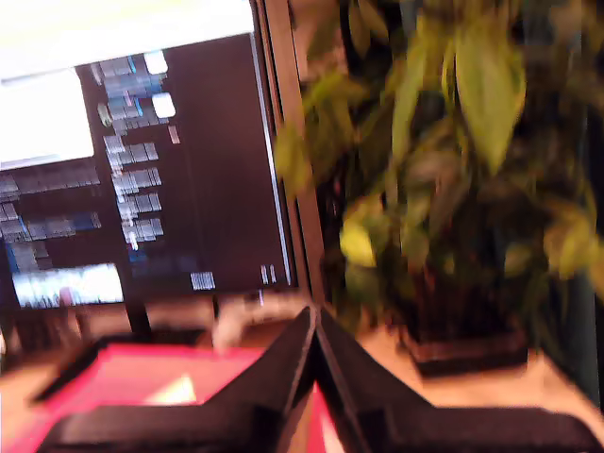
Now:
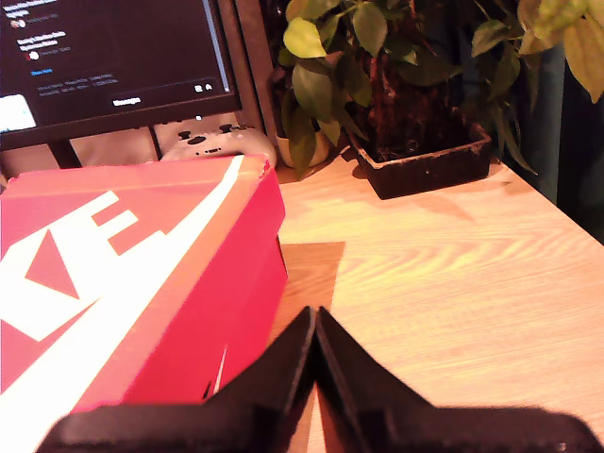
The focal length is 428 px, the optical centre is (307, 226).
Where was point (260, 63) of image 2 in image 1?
[314, 249]
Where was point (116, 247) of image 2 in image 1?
out of view
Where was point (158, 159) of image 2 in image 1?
[215, 318]
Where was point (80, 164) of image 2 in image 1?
[147, 322]
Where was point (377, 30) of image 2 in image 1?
[421, 250]
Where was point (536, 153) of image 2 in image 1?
[572, 337]
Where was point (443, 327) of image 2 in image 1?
out of view
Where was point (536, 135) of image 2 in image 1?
[570, 321]
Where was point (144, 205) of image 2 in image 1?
hidden
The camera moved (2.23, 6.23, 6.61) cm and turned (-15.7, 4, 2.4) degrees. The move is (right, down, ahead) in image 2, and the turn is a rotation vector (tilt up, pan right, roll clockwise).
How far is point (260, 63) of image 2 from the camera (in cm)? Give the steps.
Same point in image 1: (314, 249)
Lens distortion: small
Without the rotation = (314, 249) rotated by (15.7, -4, -2.4) degrees = (282, 130)
Shift in y = 130 - 63 = 67 px
Pixels from centre = 130 - 226 = -96 px
Depth = (focal length * move down - pixels from centre * move ahead) / shift = (428 * 6.23 - (-96) * 6.61) / 67 = (2666.44 - (-634.56)) / 67 = 3301 / 67 = 49.3 cm
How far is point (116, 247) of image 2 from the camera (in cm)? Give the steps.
Same point in image 1: out of view, so can't triangulate
Estimated depth ≈ 23.4 cm
